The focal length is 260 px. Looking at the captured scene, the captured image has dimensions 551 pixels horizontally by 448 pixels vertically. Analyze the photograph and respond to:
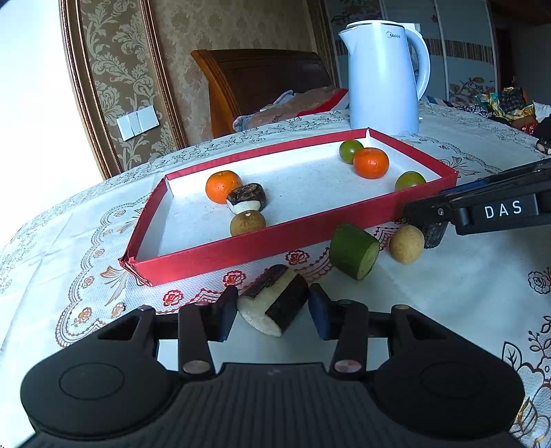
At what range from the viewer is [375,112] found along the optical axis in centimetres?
42.2

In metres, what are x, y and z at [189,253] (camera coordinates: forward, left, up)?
(0.184, 0.061, -0.018)

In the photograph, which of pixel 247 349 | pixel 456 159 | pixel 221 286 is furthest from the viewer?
pixel 456 159

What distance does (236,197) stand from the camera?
0.848ft

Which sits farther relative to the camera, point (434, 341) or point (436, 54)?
point (436, 54)

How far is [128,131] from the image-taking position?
785 millimetres

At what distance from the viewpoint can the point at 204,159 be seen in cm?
47.0

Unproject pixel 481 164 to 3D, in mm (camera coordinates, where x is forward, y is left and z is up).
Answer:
(284, -315, 97)

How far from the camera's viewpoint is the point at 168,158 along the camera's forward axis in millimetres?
559

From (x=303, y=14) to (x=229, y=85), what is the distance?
1.86m

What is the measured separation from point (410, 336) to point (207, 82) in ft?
4.54

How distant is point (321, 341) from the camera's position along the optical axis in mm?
139

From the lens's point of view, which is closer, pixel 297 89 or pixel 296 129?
pixel 296 129

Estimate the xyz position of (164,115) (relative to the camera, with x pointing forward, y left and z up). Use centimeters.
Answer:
(91.4, 44.0, 46.4)

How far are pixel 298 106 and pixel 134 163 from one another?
2.888ft

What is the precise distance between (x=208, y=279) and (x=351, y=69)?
1.512 feet

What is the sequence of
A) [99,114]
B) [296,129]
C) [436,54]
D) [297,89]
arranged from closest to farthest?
[296,129] < [99,114] < [297,89] < [436,54]

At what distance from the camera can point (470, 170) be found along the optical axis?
270 mm

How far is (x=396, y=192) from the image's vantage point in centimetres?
19.8

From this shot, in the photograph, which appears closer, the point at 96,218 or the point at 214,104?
the point at 96,218

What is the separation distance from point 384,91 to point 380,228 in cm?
32.9

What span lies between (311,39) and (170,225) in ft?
9.37

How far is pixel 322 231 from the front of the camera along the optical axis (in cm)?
20.4
